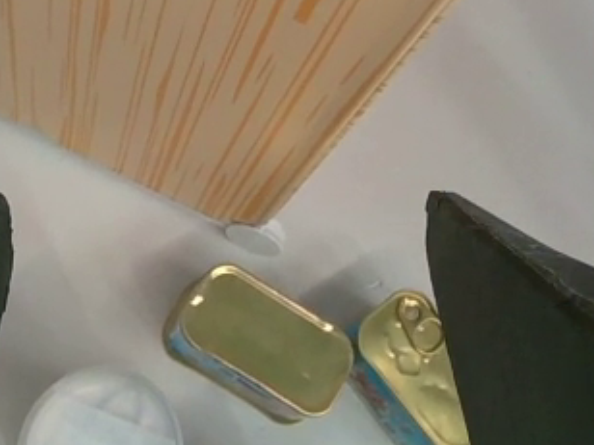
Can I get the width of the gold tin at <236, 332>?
Just about 6.0 cm.
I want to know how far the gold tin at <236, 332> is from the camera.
The depth is 40.2 cm.
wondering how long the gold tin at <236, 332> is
My estimate is 9.7 cm.
